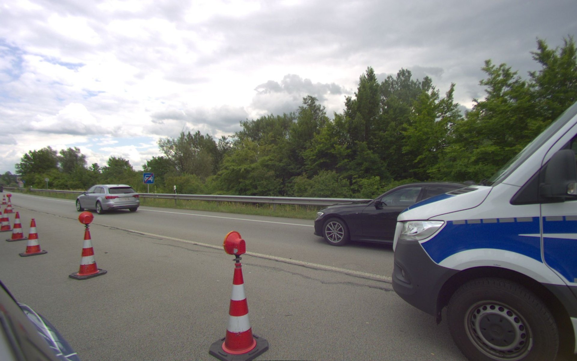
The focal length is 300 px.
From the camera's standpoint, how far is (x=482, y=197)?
2.35m

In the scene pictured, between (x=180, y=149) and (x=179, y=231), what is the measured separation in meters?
43.1

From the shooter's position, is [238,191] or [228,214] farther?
[238,191]

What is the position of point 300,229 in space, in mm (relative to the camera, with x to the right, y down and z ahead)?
(531, 1526, 9446)

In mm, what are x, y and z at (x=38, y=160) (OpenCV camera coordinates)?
(-58865, -4357, 72034)

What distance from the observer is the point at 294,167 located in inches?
828

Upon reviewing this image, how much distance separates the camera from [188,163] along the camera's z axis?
164 ft

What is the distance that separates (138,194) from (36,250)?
8531 millimetres

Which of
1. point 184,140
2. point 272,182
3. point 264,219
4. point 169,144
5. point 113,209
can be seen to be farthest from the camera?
point 184,140

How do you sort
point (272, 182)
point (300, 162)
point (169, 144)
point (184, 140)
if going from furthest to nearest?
point (184, 140)
point (169, 144)
point (300, 162)
point (272, 182)

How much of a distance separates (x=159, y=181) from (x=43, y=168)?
4691 centimetres

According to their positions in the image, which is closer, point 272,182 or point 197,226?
point 197,226

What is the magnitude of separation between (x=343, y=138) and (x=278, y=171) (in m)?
5.43

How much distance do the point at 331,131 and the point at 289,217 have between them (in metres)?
8.24

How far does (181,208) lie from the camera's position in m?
17.6

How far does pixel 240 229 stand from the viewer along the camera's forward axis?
9.55 m

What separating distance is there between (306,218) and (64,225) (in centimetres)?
916

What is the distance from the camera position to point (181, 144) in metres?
51.6

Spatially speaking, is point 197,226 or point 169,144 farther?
point 169,144

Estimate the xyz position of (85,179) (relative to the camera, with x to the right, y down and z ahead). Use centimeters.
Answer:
(-4067, 5, 6143)

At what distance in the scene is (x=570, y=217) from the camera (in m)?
1.97

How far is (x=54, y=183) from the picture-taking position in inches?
2444

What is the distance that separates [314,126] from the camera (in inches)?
825
